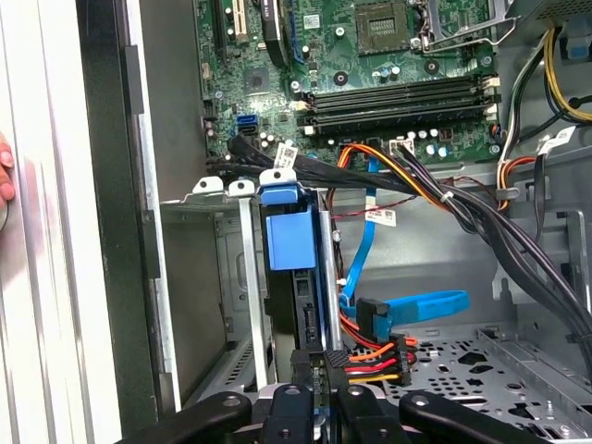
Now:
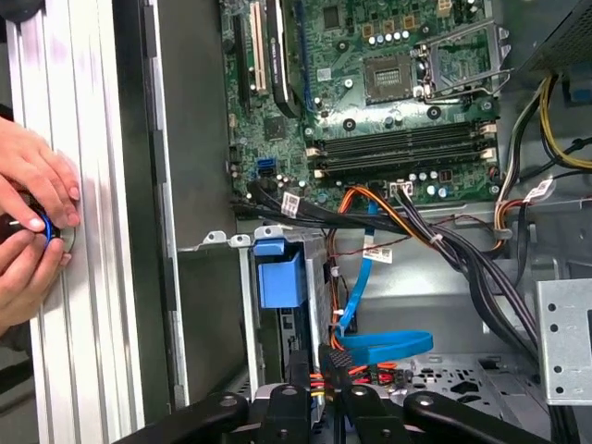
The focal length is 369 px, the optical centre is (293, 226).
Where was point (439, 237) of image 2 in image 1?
[451, 194]
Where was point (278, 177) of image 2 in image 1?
[262, 135]
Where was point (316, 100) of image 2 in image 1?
[305, 48]
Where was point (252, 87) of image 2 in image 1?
[229, 32]
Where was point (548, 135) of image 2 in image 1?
[554, 88]
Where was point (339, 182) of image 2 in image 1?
[331, 141]
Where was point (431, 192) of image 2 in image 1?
[431, 152]
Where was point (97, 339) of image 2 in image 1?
[40, 333]
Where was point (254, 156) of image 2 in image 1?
[232, 113]
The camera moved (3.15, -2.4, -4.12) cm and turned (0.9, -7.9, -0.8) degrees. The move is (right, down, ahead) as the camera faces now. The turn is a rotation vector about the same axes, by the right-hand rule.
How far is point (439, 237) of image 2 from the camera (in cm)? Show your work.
Match in image 1: (451, 194)
Lens distortion: small
With the camera's turn undone = (451, 194) rotated by (-0.9, 7.9, 0.8) degrees = (516, 200)
Shift in x = 516 - 439 = 77 px
Pixels from centre = 516 - 293 = 223 px
Depth = (focal length * move right - pixels from centre * move ahead) / shift = (369 * 3.15 - 223 * (-4.12)) / 77 = (1162.35 - (-918.76)) / 77 = 2081.11 / 77 = 27.0 cm
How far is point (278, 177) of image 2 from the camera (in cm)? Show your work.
Match in image 1: (262, 135)
Lens distortion: small
With the camera's turn undone = (262, 135) rotated by (-0.9, 7.9, 0.8) degrees = (314, 141)
Shift in x = 314 - 278 = 36 px
Pixels from centre = 314 - 293 = 21 px
Depth = (focal length * move right - pixels from centre * move ahead) / shift = (369 * 3.15 - 21 * (-4.12)) / 36 = (1162.35 - (-86.52)) / 36 = 1248.87 / 36 = 34.7 cm
